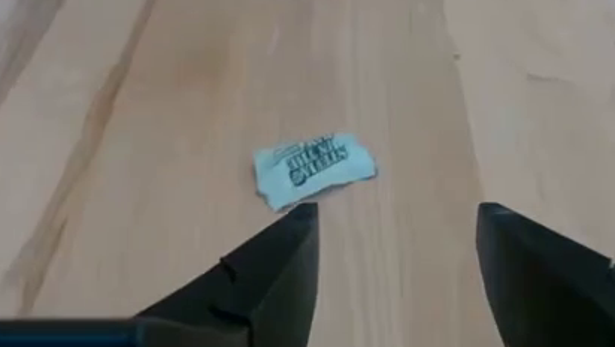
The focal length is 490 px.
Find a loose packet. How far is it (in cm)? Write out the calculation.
Position in the image: (315, 166)
Opposite edges: (255, 185), (363, 147)
Size in the image = √((363 - 255)² + (185 - 147)²) = 114 px
Real size ≈ 5.5 cm
Distance = focal length · real size / size in the image = 490 · 5.5 / 114 = 23.6 cm
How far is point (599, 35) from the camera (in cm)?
35.5
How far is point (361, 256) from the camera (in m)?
0.210
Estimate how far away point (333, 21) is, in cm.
30.7
